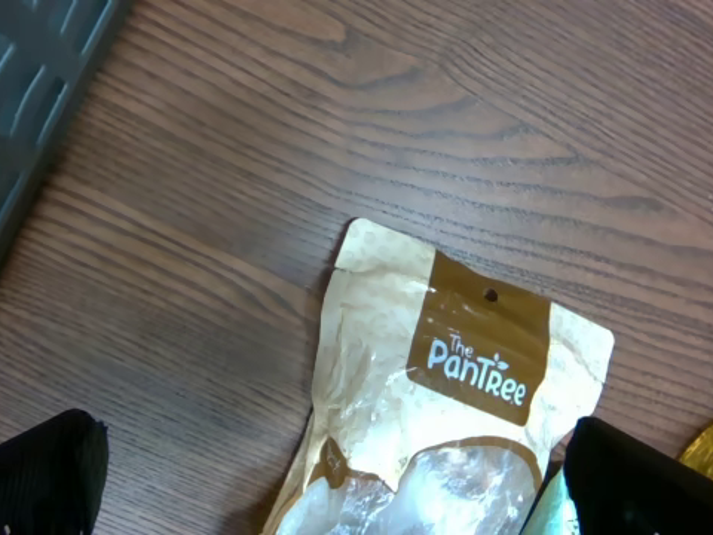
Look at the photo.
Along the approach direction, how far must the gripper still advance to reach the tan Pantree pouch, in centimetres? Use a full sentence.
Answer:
In the gripper's forward direction, the gap from the tips to the tan Pantree pouch measures 10.3 centimetres.
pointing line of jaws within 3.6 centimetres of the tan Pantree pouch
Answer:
no
